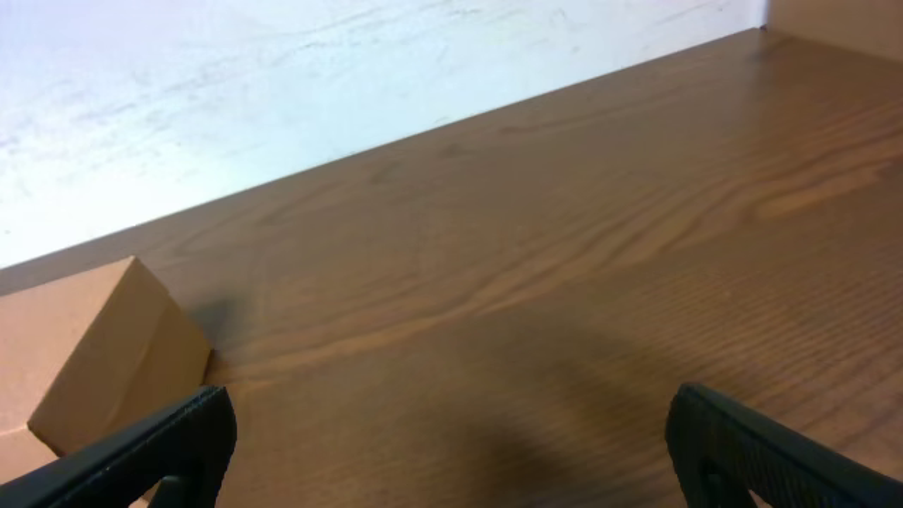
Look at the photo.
In the left-right direction, the box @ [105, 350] is displaced from the claw by 200 millimeters left.
Along the gripper's pointing direction, the box lies ahead of the fingertips by 143 millimeters.
